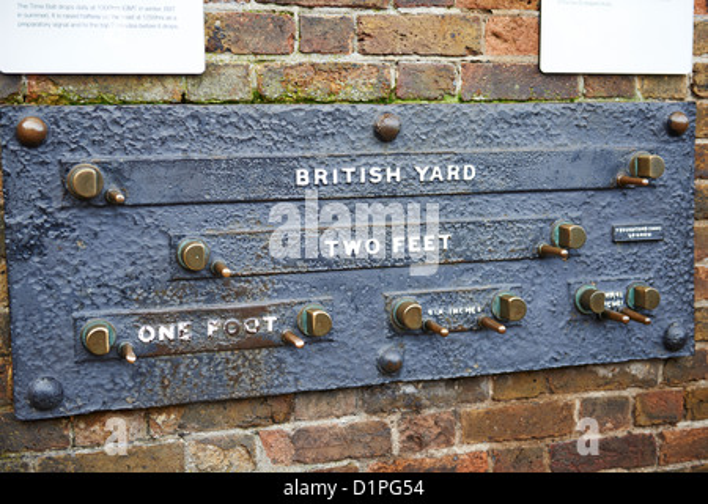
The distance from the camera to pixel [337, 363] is 1.78 meters.
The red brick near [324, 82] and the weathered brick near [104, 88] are 0.36 meters apart.
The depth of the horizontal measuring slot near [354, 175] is 1.76 meters.
